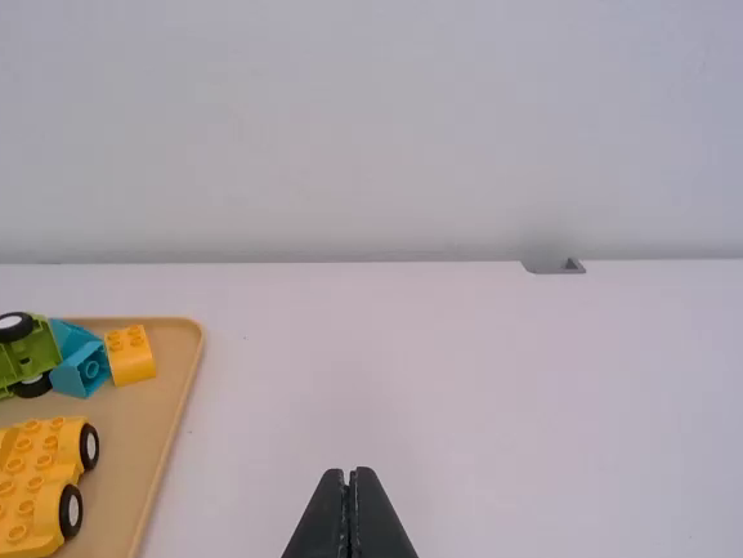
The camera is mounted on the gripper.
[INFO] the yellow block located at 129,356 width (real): 31 millimetres
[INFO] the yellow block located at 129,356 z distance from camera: 386 millimetres
